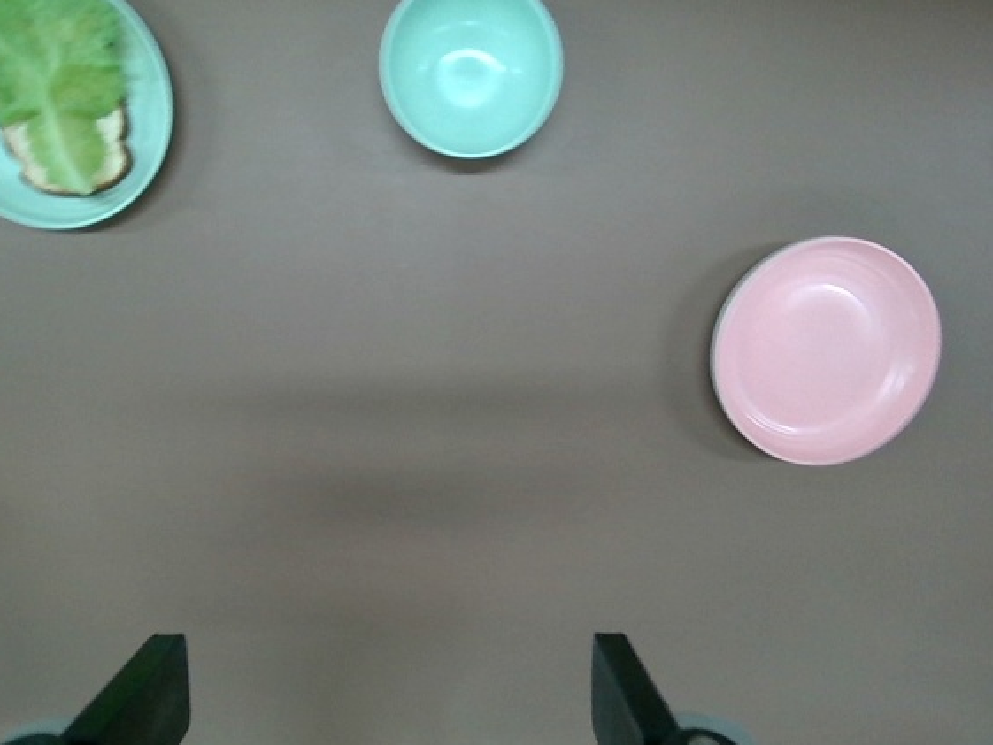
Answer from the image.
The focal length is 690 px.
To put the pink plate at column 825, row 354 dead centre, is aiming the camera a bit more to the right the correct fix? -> yes
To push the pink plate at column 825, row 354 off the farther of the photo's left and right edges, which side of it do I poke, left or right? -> right
